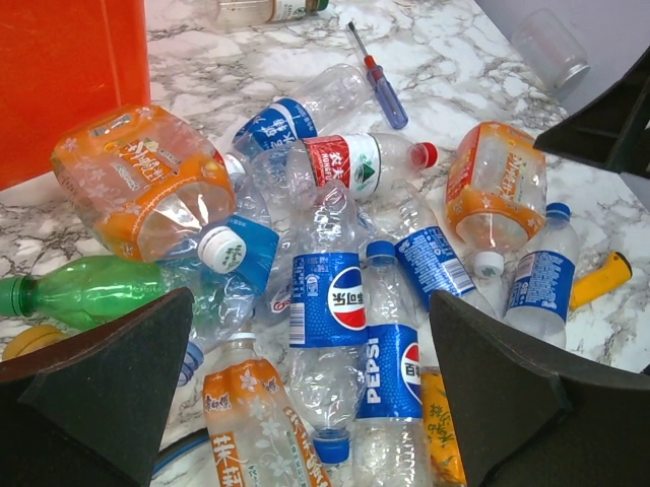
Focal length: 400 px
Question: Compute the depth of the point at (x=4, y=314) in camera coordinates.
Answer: It's roughly 28.9 cm from the lens.

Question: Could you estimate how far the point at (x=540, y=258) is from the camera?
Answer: That's 43.2 cm.

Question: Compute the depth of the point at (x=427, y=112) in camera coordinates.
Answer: Close to 56.4 cm.

